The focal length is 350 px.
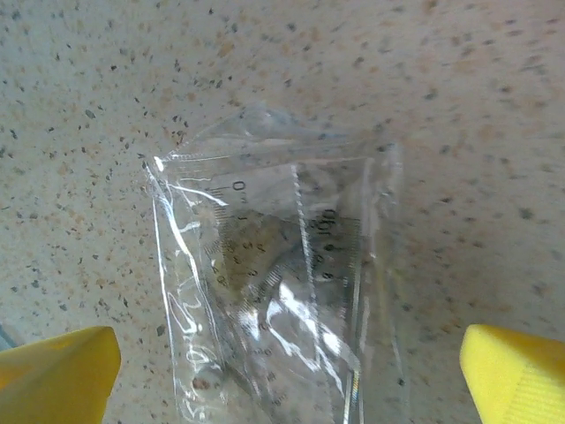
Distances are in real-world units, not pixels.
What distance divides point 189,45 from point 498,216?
0.115 meters

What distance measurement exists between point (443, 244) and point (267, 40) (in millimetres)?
87

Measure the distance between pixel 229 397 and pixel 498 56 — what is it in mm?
149

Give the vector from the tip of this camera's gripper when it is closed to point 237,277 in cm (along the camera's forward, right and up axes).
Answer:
(3.5, -1.8, 1.2)

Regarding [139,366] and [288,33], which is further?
[139,366]

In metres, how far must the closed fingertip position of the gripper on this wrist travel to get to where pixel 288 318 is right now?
0.032

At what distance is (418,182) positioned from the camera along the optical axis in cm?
10.8

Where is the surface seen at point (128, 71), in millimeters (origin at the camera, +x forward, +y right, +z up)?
(125, -57, 52)

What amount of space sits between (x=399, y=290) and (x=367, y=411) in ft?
0.154

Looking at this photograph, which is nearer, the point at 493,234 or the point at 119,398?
the point at 493,234

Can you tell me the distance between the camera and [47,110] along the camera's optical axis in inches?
5.33

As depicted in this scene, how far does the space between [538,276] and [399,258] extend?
4.1 cm

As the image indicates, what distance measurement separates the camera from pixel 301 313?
0.405ft

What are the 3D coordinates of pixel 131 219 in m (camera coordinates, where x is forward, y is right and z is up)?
(0.134, -0.060, -0.002)

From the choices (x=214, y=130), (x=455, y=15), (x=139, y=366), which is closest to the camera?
(x=455, y=15)

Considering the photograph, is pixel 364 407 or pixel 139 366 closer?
pixel 364 407

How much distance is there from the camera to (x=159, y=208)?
131 millimetres

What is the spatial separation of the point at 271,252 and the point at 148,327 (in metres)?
0.063

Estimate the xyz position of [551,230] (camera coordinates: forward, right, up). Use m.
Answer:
(0.102, 0.080, -0.005)

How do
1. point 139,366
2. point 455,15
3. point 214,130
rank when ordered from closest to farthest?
point 455,15, point 214,130, point 139,366

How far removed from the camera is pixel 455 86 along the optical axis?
4.00 inches

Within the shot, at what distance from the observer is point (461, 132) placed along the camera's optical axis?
0.339ft

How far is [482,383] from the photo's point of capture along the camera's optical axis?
8.4 centimetres

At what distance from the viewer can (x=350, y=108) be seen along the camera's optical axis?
11.0 centimetres

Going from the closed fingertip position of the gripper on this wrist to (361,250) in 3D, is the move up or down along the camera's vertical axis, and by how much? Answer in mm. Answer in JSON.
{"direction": "up", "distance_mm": 23}

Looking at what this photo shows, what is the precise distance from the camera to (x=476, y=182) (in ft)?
0.343

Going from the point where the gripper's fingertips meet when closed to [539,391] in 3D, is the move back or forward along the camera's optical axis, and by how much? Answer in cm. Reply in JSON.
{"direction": "back", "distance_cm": 2.7}
